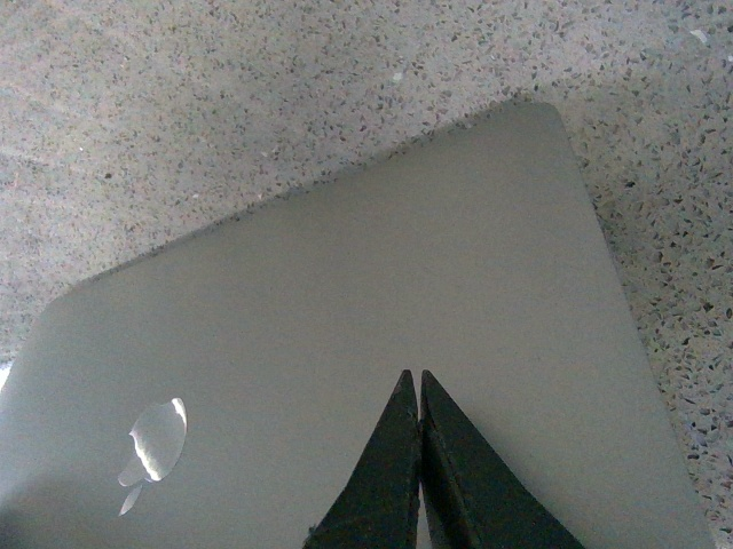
Query: camera distance: point (553,268) less than point (336,305)? Write 1 for yes and 0 for no.
Result: 1
Query: What distance separates point (568,238) from the camera? [cm]
Result: Maybe 15.5 centimeters.
Query: How far away does the lid at (344,285) sit from the point where this was shot? [cm]
Result: It's about 19.1 centimeters away.
Query: So how far is point (282,169) from the lid at (344,285)? [cm]
Result: About 6.9 centimeters, straight-line.
Query: i need the depth for point (282,169)
[cm]
Result: 21.9 centimeters, roughly.
Query: Less than 6 centimeters from the camera: is that where point (582,300) is? Write 1 for yes and 0 for no.
Result: 0
Query: What's the 3D distance point (13,221) to point (553,268)? [cm]
Result: 34.7 centimeters
